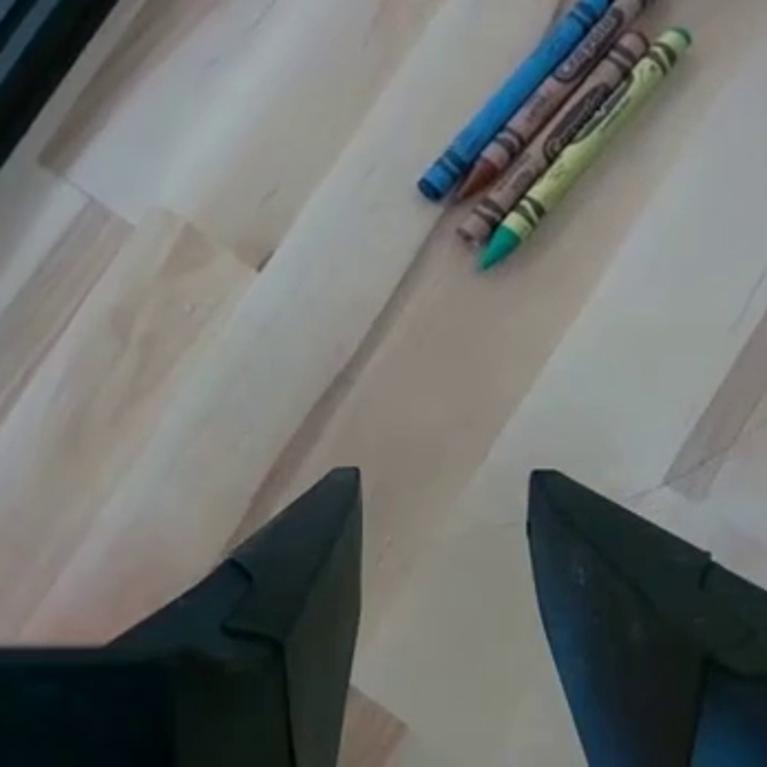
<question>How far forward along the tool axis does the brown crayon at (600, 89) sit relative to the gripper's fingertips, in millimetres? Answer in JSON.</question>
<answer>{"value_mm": 130}</answer>
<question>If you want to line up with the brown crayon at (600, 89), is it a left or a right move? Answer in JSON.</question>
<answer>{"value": "right"}</answer>
